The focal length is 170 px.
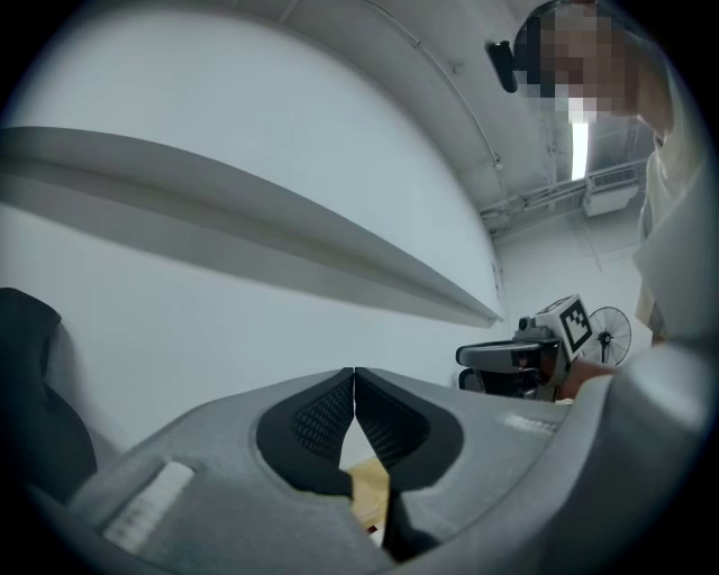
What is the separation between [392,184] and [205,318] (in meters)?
0.69

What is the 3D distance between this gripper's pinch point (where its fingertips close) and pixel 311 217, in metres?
0.37

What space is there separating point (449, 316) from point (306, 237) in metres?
1.02

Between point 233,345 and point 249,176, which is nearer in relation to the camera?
point 249,176

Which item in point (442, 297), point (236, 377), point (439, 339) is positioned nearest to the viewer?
point (236, 377)

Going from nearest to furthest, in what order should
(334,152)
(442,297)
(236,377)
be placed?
(236,377), (334,152), (442,297)

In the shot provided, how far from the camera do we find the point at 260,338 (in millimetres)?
364

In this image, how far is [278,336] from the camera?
39.2 cm

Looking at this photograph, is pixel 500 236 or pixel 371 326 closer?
pixel 371 326

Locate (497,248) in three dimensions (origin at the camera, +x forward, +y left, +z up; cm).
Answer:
(262.9, -261.1, 69.2)

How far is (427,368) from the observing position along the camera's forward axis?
773 mm

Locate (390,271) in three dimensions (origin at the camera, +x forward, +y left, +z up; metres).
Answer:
(0.685, -0.133, 0.059)

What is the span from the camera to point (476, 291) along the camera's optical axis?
1.05 m

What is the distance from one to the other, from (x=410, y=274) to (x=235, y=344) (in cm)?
65.4

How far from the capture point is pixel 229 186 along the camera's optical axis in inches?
11.00

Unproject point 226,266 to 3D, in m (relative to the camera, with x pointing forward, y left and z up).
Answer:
(0.344, 0.312, 0.045)

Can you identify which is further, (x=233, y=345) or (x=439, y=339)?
(x=439, y=339)

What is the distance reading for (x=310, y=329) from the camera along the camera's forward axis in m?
0.45

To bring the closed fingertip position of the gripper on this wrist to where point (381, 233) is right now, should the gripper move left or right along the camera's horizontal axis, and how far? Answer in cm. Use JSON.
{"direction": "right", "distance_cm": 5.6}

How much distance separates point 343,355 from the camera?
0.50 meters

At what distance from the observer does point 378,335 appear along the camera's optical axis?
601 mm

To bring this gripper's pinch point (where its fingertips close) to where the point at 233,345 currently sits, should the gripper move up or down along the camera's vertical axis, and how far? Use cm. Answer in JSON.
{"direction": "down", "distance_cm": 8.2}

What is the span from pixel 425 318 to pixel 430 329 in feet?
0.27

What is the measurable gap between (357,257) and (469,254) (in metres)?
0.96

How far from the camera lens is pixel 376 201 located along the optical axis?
0.47m

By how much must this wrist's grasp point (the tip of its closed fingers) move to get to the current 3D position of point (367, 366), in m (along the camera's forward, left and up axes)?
(0.435, -0.026, -0.223)

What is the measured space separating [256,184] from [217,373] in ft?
1.35
